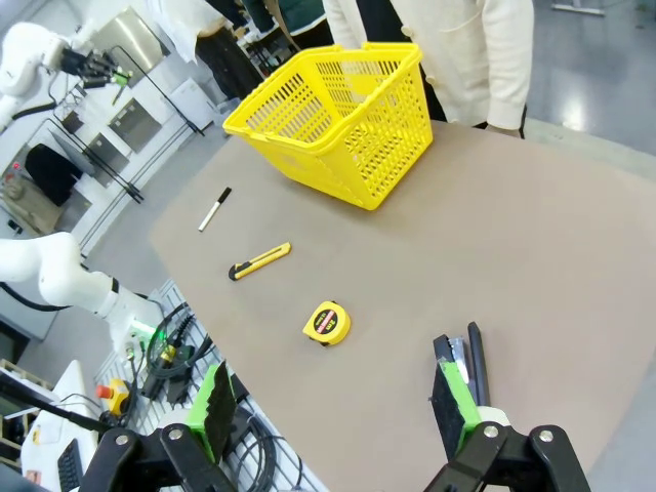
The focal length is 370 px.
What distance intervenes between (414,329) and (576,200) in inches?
11.57

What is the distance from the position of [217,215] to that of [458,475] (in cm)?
88.3

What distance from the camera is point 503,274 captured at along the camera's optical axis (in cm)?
44.5

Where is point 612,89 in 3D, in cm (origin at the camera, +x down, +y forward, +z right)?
(-93.3, 150.5, 160.6)

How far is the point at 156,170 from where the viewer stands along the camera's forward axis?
13.785 ft

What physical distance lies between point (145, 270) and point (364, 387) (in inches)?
116.95

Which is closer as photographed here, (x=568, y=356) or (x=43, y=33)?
(x=568, y=356)

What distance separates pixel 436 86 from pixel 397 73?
0.26 m

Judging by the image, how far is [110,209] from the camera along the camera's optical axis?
4.07 metres

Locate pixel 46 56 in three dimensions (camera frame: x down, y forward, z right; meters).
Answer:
(-0.426, 0.549, -0.606)

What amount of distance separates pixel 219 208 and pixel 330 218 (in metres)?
0.37

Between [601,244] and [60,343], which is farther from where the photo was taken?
[60,343]

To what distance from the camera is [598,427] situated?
0.936ft

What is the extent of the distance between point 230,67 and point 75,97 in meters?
2.56

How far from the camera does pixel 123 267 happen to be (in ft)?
10.63

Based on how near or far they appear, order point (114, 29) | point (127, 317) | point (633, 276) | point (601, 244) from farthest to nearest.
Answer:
point (114, 29)
point (127, 317)
point (601, 244)
point (633, 276)

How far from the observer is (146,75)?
3565mm

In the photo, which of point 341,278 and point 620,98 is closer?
point 341,278

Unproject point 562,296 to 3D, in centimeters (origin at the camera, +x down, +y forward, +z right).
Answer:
(5.1, 38.7, 28.3)

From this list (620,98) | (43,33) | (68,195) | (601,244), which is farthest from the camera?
(68,195)

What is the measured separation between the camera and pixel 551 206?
454mm

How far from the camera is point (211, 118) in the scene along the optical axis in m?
4.20

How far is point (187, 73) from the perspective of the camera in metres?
3.81
